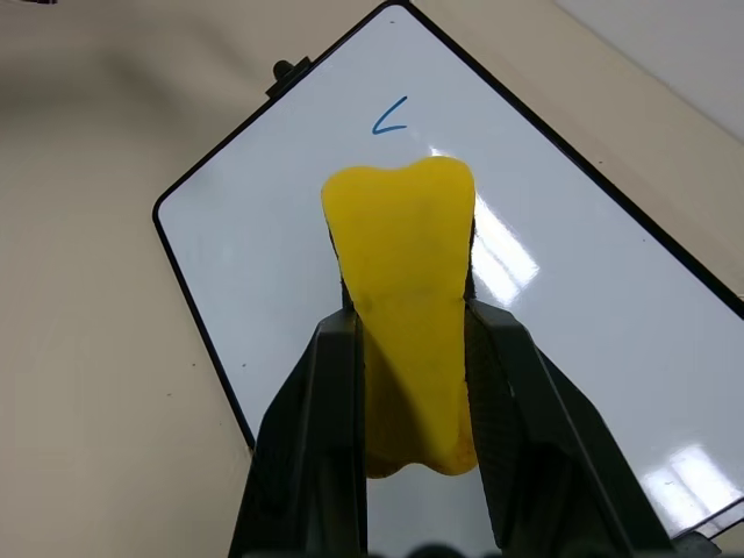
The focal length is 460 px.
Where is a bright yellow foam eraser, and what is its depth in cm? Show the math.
Position in the image: (399, 223)
Endpoints: (397, 170), (406, 462)
Span in pixels = sqrt((406 - 397)^2 + (462 - 170)^2) = 292 px
Physical span ≈ 6.0 cm
Depth = focal length * physical span / span in pixels = 460 * 6.0 / 292 = 9.5 cm
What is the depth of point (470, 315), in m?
0.09
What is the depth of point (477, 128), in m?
0.23
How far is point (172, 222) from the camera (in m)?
0.28
